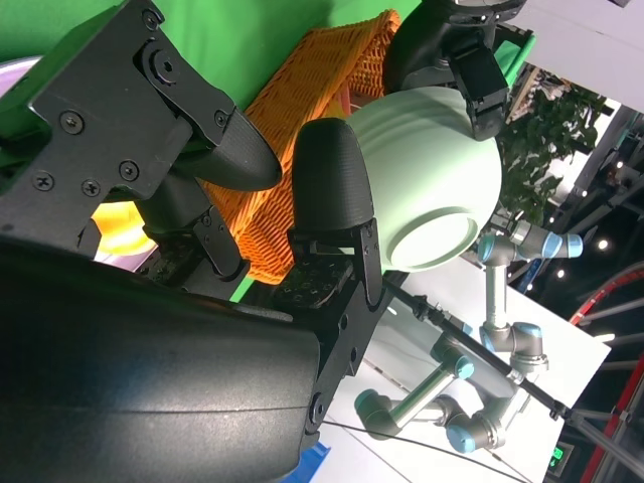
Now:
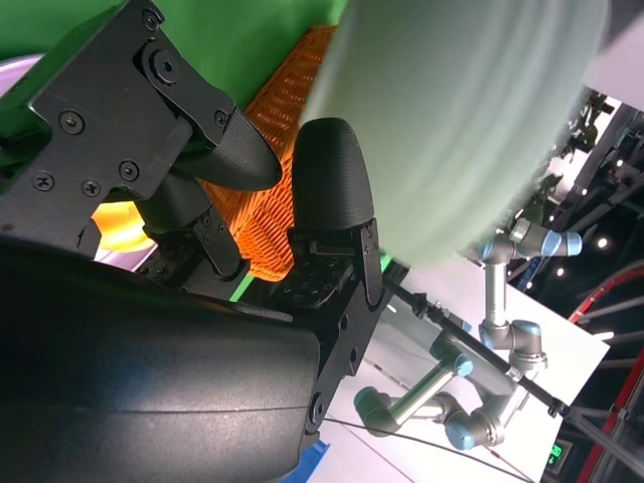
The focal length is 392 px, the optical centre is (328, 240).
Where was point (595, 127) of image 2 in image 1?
[595, 129]
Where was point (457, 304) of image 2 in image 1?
[457, 306]
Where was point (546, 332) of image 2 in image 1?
[547, 334]
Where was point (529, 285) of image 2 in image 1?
[530, 287]
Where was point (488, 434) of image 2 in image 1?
[489, 436]
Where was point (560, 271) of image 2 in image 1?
[561, 273]
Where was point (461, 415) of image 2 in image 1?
[462, 417]
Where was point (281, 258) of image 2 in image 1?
[281, 260]
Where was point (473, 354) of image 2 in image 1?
[474, 357]
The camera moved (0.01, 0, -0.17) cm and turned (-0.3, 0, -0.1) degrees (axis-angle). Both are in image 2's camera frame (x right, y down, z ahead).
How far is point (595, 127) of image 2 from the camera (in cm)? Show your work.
Match in image 1: (595, 129)
Lens distortion: small
Corrected for the turn = (595, 129) rotated by (0.3, 0, 0.1) degrees = (596, 127)
Parallax in x = 596 - 595 = 1 px, too small to triangulate
Depth by eye ≈ 409.7 cm
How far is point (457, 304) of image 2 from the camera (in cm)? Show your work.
Match in image 1: (457, 306)
Lens distortion: small
Corrected for the turn = (457, 306) rotated by (0.3, 0, 0.1) degrees = (457, 304)
Parallax in x = 457 - 457 = 0 px, too small to triangulate
Depth by eye ≈ 196.2 cm
